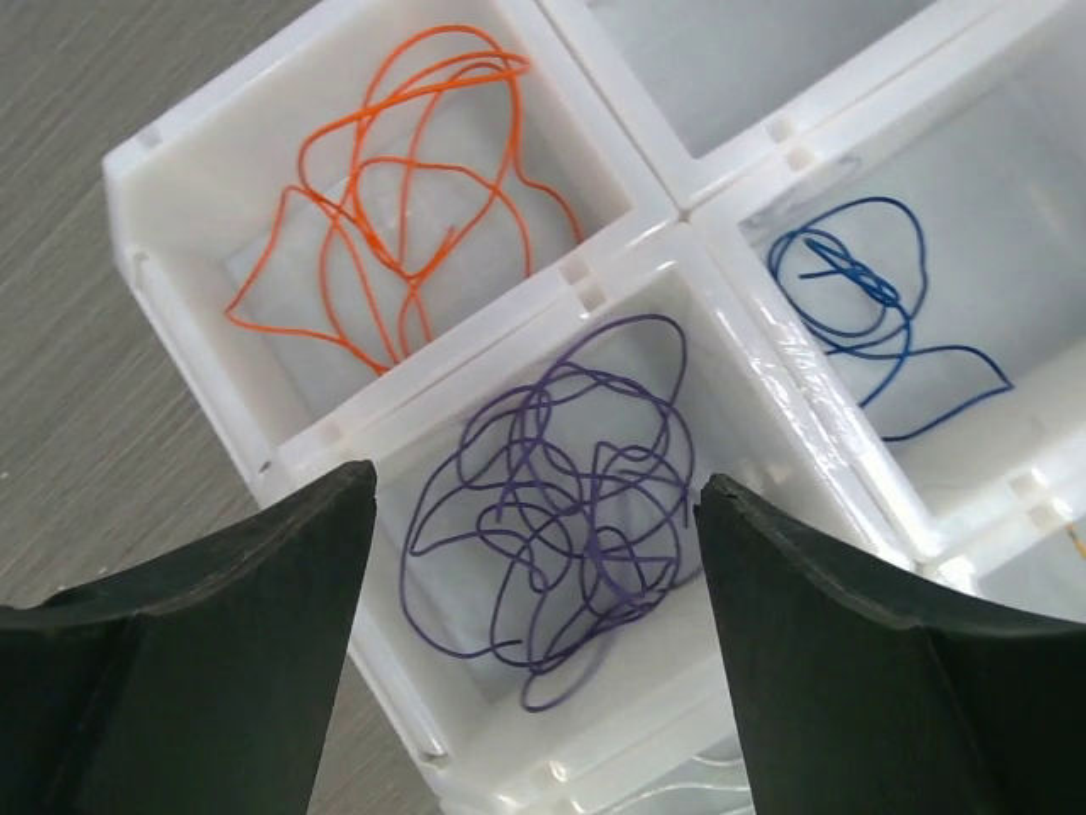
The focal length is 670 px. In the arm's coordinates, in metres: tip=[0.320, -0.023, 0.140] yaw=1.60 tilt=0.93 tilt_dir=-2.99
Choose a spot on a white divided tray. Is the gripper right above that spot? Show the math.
White divided tray: pixel (194, 185)
Going straight down, the gripper lands at: (580, 468)
Gap right in the image ≈ -0.131 m
Gap up in the image ≈ 0.098 m
Image right, in the arm's axes = (cos(yaw), sin(yaw)) = (cos(1.60), sin(1.60)) = (-0.029, 1.000)
Image up, in the arm's axes = (-sin(yaw), cos(yaw)) = (-1.000, -0.029)
Move = gap right × image right + gap up × image up = -0.131 × (-0.029, 1.000) + 0.098 × (-1.000, -0.029) = (-0.094, -0.134) m
Target = tip + move = (0.320, -0.023) + (-0.094, -0.134) = (0.226, -0.157) m
Length of the move = √((-0.094)² + (-0.134)²) = 0.164 m
Lined up (within 0.02 m)? 0.164 ≥ 0.02, so no
